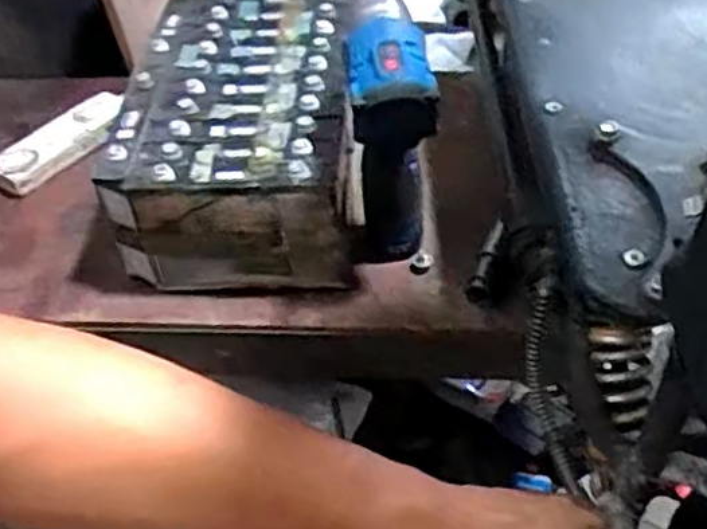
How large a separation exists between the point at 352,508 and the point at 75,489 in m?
0.121

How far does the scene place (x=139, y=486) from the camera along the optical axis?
1.174 feet

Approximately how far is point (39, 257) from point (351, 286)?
0.273 meters

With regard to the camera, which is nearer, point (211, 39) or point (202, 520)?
point (202, 520)

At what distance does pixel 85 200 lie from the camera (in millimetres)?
730

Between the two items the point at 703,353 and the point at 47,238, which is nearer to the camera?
the point at 703,353

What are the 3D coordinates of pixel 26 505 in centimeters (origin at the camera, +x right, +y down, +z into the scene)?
(-14.3, 10.6, 35.9)

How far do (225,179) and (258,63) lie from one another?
15.3 centimetres

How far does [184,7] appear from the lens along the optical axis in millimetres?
756

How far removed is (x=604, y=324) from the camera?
0.436 metres

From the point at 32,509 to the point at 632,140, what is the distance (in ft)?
1.234

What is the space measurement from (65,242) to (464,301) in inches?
13.51

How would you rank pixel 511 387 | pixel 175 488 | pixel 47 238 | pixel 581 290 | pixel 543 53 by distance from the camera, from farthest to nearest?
pixel 511 387 > pixel 47 238 > pixel 543 53 > pixel 581 290 > pixel 175 488

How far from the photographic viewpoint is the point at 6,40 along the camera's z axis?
3.150 feet

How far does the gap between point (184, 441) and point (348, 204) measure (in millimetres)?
333

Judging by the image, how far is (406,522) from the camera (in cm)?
34.4

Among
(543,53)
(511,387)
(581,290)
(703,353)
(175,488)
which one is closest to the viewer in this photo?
(703,353)

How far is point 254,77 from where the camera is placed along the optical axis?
0.682 metres

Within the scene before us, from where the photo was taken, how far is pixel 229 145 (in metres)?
0.615

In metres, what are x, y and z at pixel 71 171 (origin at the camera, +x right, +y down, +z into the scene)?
(-0.248, -0.081, 0.750)

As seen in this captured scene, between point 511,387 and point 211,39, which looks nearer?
point 211,39

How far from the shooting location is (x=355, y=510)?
34.9 centimetres

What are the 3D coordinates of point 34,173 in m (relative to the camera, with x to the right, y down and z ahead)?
(-0.281, -0.078, 0.749)
